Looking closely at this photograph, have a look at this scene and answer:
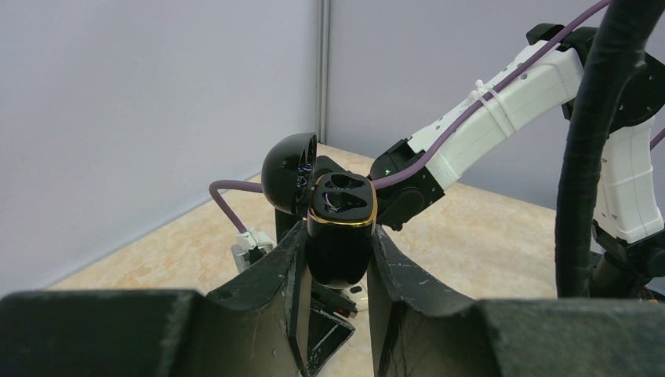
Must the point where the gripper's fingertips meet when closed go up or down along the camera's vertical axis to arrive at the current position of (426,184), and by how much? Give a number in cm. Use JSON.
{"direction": "up", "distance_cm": 2.4}

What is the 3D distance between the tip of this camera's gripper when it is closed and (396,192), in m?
0.236

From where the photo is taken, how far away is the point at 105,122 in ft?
1.812

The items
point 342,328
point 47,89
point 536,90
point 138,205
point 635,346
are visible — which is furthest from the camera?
point 138,205

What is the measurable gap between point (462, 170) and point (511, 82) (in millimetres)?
104

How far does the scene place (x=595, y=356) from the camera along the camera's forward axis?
0.098 ft

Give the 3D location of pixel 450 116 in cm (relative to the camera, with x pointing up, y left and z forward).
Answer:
(8.0, -12.6, 38.0)

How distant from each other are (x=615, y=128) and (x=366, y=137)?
2.354 ft

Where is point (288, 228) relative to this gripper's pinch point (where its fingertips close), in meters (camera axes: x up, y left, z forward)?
(-0.036, 0.067, 0.316)

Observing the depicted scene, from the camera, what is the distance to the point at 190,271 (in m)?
0.562

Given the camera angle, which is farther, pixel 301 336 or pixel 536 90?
pixel 536 90

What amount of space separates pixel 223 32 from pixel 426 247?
0.597 m

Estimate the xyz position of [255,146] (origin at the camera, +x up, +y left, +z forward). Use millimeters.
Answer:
(109, 214, 878)

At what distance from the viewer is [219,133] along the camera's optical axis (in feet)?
2.516

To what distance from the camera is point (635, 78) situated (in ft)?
1.084

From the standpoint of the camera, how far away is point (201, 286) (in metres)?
0.535

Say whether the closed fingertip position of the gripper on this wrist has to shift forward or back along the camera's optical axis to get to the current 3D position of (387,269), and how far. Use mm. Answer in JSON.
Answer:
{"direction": "back", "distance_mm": 56}

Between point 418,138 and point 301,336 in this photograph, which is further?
point 418,138

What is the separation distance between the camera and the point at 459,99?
33.60 inches

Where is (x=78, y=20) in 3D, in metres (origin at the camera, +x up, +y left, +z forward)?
(0.243, 0.375, 0.485)

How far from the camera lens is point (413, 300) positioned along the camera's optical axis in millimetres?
69

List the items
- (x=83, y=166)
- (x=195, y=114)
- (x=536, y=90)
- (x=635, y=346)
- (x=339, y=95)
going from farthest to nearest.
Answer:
(x=339, y=95) > (x=195, y=114) > (x=83, y=166) > (x=536, y=90) > (x=635, y=346)

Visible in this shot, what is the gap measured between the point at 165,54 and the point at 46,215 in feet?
1.075

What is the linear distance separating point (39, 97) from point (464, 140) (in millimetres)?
571

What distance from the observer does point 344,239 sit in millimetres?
104

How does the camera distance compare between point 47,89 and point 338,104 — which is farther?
point 338,104

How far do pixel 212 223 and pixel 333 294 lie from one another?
39.2cm
